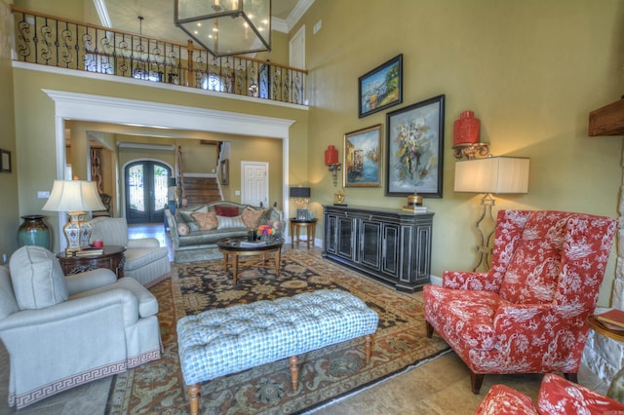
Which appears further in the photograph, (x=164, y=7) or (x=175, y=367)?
(x=164, y=7)

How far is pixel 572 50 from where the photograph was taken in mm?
2346

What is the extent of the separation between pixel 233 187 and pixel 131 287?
5.83 metres

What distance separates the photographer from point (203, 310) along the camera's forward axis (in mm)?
2969

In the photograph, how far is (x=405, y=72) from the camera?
409cm

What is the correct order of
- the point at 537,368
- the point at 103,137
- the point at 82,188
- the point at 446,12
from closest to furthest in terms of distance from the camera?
1. the point at 537,368
2. the point at 82,188
3. the point at 446,12
4. the point at 103,137

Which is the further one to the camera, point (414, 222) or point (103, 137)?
point (103, 137)

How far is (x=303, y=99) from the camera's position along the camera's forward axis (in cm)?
719

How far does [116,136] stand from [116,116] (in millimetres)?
5255

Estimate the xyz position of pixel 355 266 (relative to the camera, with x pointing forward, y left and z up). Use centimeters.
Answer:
(450, -70, -95)

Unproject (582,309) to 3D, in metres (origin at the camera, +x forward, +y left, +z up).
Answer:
(1.75, -1.69, -0.64)

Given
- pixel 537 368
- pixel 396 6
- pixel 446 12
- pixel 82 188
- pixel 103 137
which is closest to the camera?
pixel 537 368

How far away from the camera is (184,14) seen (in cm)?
272

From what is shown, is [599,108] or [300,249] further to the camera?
[300,249]

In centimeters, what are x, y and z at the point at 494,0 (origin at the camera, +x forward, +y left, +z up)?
(293, -191, 217)

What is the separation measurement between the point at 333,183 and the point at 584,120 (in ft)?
13.4

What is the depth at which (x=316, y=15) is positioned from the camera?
646 cm

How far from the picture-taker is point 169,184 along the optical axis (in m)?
11.6

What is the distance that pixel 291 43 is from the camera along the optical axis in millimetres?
7781

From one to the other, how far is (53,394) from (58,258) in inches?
55.1

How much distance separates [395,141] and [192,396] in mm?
3926

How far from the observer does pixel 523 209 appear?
2.71m

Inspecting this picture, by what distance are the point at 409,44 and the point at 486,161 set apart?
7.89 feet
